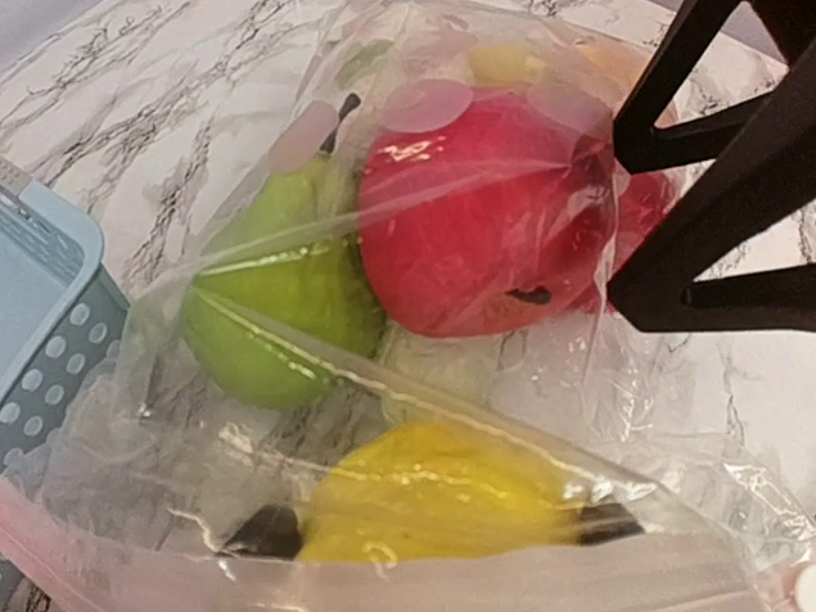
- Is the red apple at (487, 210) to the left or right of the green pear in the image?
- Right.
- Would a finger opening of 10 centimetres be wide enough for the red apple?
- Yes.
